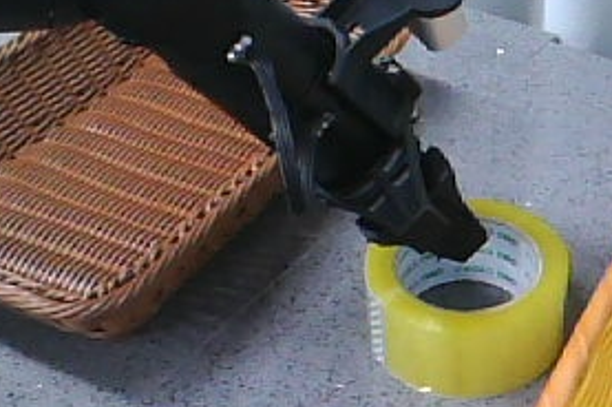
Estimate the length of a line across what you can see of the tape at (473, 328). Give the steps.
Actual span ≈ 10.2 cm
Opposite edges: (370, 298), (564, 298)
Span in pixels = 564 − 370 = 194 px
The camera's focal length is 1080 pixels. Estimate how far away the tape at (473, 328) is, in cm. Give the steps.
Depth = focal length × actual span ÷ span in pixels = 1080 × 10.2 ÷ 194 = 56.8 cm
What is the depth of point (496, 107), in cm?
78.4
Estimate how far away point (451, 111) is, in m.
0.780
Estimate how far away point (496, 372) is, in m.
0.560
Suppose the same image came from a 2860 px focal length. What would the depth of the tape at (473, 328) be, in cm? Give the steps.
Depth = focal length × actual span ÷ span in pixels = 2860 × 10.2 ÷ 194 = 150.4 cm
